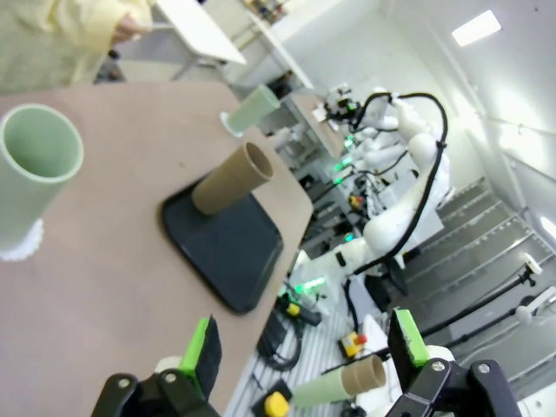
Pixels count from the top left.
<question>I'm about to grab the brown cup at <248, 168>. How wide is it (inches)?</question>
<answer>2.8in or so.</answer>
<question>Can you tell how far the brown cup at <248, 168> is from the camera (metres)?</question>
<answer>It's 0.551m away.</answer>
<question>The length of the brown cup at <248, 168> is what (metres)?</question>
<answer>Roughly 0.170m.</answer>
